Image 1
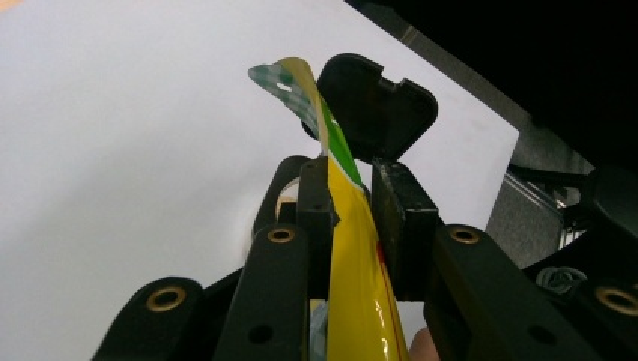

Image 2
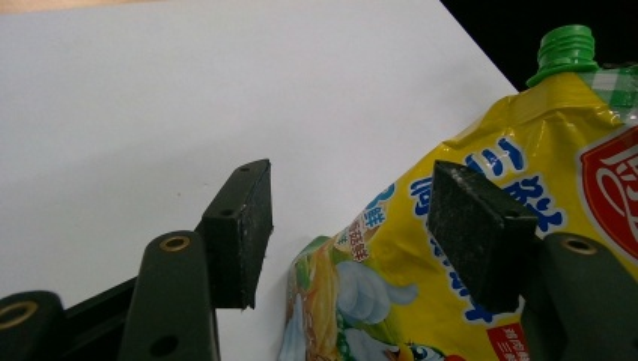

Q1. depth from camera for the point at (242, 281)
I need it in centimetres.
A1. about 7.7 cm

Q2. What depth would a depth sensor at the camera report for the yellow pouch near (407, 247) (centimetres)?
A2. about 13.6 cm

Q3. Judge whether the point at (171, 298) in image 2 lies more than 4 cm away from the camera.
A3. yes

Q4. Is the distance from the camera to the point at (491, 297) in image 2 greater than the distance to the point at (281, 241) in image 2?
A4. no

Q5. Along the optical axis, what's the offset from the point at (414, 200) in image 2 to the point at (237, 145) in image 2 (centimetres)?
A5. about 10.4 cm

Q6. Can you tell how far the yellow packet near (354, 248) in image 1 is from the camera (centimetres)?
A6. about 8.7 cm

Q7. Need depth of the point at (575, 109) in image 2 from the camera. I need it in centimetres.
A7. about 10.8 cm

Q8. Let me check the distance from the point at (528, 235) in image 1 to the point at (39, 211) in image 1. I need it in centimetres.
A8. about 142.5 cm

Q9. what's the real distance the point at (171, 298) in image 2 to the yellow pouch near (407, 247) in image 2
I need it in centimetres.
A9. about 10.1 cm

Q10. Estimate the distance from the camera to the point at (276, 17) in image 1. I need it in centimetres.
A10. about 38.8 cm

